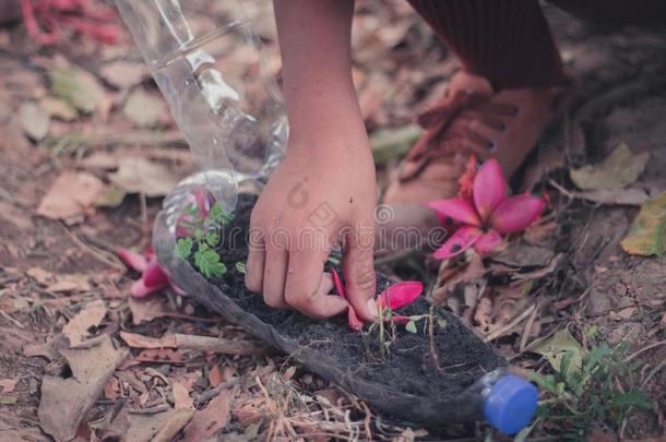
<question>Width across the brown sandal at (474,134), please.</question>
<answer>7.6cm.</answer>
<question>what depth is the brown leaf on ground at (194,343) at</question>
<answer>71.2cm.</answer>
<question>What depth would a depth sensor at the camera report for the blue bottle cap at (511,404)?</question>
<answer>60.5cm.</answer>
<question>need width of the blue bottle cap at (511,404)</question>
<answer>2.9cm.</answer>
<question>How long is the brown leaf on ground at (194,343) physically?</question>
<answer>8.9cm.</answer>
